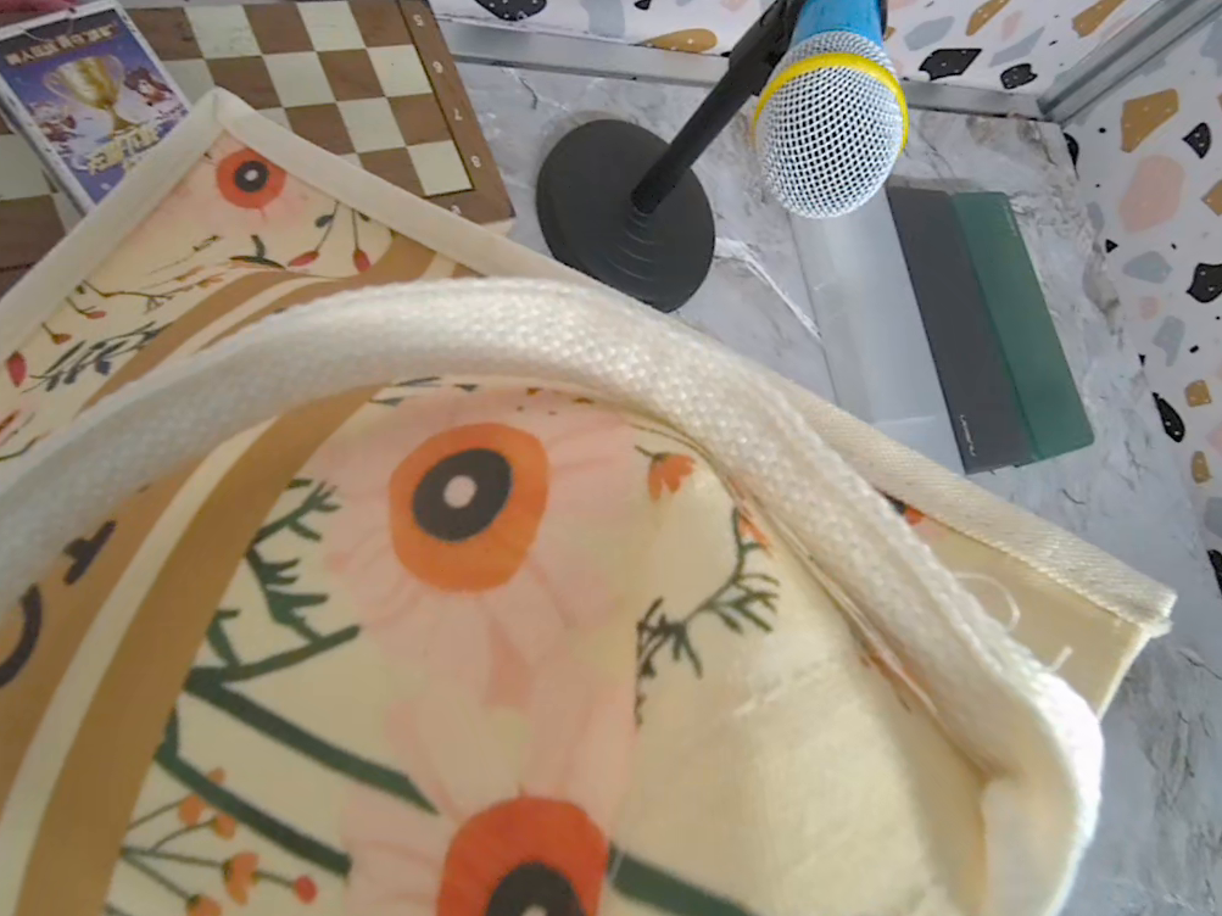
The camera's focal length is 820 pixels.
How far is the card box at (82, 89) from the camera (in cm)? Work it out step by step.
Actual span ≈ 5.9 cm
Edges: (23, 132), (146, 43)
Span in pixels = √((146 - 23)² + (132 - 43)²) = 152 px
Depth = focal length · actual span / span in pixels = 820 · 5.9 / 152 = 31.8 cm
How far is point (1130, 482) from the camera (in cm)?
66.9
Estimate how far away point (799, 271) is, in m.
0.549
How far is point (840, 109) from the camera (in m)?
0.270
